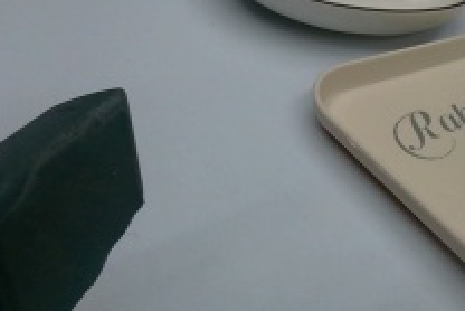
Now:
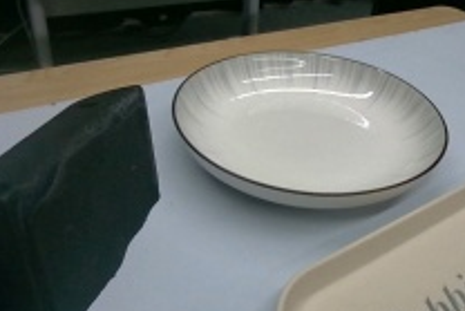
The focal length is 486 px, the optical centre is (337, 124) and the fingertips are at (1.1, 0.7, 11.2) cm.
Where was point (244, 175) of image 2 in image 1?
out of view
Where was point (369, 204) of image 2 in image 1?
[400, 34]
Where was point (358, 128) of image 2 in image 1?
out of view
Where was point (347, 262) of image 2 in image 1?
[379, 69]
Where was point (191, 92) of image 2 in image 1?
out of view
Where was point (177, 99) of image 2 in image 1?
out of view
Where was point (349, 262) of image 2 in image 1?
[381, 70]
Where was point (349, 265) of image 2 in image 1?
[381, 72]
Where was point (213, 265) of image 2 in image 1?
[252, 63]
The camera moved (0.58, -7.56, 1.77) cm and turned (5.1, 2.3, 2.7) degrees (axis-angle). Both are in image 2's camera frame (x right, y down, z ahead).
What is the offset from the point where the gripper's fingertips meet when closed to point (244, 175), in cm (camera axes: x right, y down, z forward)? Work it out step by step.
In image 1: out of view, so can't triangulate
Depth ≈ 30.3 cm
Right of the camera = (x - centre x) × depth / focal length = (244 - 337) × 30.3 / 486 = -5.8 cm
Down from the camera = (y - centre y) × depth / focal length = (175 - 124) × 30.3 / 486 = 3.2 cm
From the fingertips = (right, down, depth) - fingertips = (-5.8, 3.2, 30.3) - (1.1, 0.7, 11.2) = (-6.9, 2.5, 19.1) cm
If I closed now, would that point be between the fingertips? no
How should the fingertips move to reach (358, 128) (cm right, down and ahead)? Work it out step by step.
In image 1: out of view, so can't triangulate
Depth ≈ 37.3 cm
Right of the camera = (x - centre x) × depth / focal length = (358 - 337) × 37.3 / 486 = 1.6 cm
Down from the camera = (y - centre y) × depth / focal length = (128 - 124) × 37.3 / 486 = 0.3 cm
From the fingertips = (right, down, depth) - fingertips = (1.6, 0.3, 37.3) - (1.1, 0.7, 11.2) = (0.5, -0.4, 26.1) cm
If I closed now, would that point be between the fingertips? no
